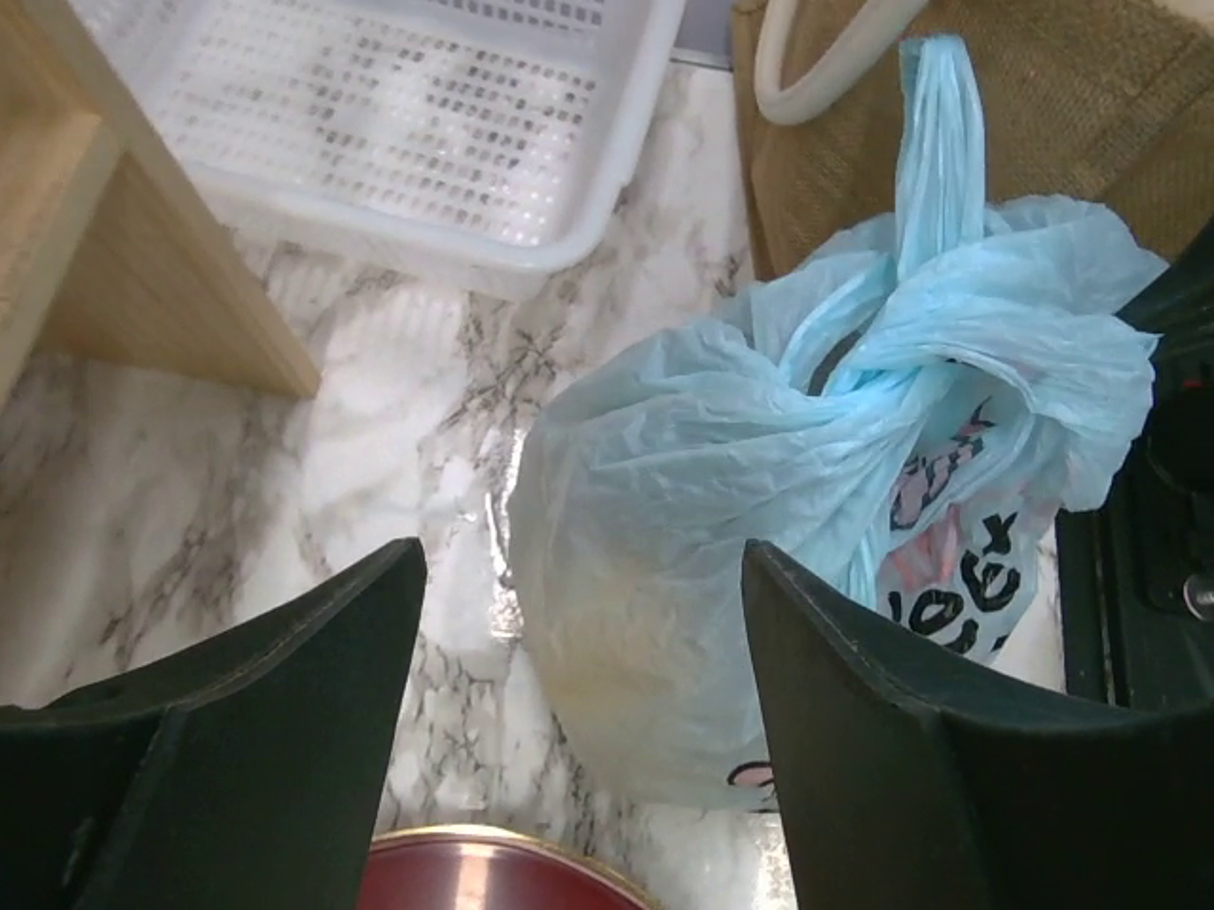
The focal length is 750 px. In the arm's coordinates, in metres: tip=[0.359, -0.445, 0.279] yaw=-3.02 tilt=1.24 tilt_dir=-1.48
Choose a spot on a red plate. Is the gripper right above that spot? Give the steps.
Red plate: at (461, 867)
Going straight down, the gripper lands at: (569, 646)
Error right in the picture ≈ -0.047 m
Error up in the picture ≈ -0.087 m
Picture right, in the arm's axes = (cos(yaw), sin(yaw)) = (cos(-3.02), sin(-3.02)) = (-0.993, -0.121)
Picture up, in the arm's axes = (-sin(yaw), cos(yaw)) = (0.121, -0.993)
Move = error right * picture right + error up * picture up = -0.047 * (-0.993, -0.121) + (-0.087) * (0.121, -0.993) = (0.036, 0.092) m
New position = tip + move = (0.359, -0.445) + (0.036, 0.092) = (0.395, -0.353) m
Distance to move = sqrt(0.036^2 + 0.092^2) = 0.099 m
Lined up (within 0.02 m)? 0.099 >= 0.02, so no
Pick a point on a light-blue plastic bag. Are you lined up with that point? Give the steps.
Light-blue plastic bag: at (989, 399)
Going straight down, the gripper lands at: (569, 646)
Error right in the picture ≈ 0.125 m
Error up in the picture ≈ 0.062 m
Picture right, in the arm's axes = (cos(yaw), sin(yaw)) = (cos(-3.02), sin(-3.02)) = (-0.993, -0.121)
Picture up, in the arm's axes = (-sin(yaw), cos(yaw)) = (0.121, -0.993)
Move = error right * picture right + error up * picture up = 0.125 * (-0.993, -0.121) + 0.062 * (0.121, -0.993) = (-0.117, -0.077) m
New position = tip + move = (0.359, -0.445) + (-0.117, -0.077) = (0.242, -0.522) m
Distance to move = sqrt((-0.117)^2 + (-0.077)^2) = 0.140 m
Lined up (within 0.02 m)? 0.140 >= 0.02, so no
